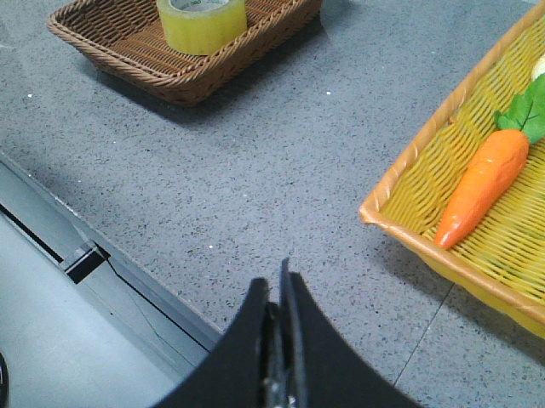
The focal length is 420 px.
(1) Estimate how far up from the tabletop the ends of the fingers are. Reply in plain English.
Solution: I'd estimate 19.2 cm.
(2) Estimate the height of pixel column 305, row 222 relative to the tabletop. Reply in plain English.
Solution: It's 0.0 cm up.
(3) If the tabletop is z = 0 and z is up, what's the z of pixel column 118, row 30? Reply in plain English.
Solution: Its height is 2.2 cm.
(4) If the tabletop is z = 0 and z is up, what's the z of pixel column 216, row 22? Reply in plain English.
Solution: It's 5.6 cm up.
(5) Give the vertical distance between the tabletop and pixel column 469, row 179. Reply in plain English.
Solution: Its height is 3.6 cm.
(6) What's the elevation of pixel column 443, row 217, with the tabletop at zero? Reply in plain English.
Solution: It's 2.7 cm up.
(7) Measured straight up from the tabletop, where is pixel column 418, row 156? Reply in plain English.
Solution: Its height is 6.3 cm.
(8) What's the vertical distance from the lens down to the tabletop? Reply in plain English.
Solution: It's 30.2 cm up.
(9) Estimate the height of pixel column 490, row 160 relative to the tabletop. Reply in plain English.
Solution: Its height is 4.1 cm.
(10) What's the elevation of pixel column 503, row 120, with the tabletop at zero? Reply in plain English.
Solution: It's 3.4 cm up.
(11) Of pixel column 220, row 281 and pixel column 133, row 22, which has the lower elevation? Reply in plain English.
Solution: Pixel column 220, row 281 is lower.
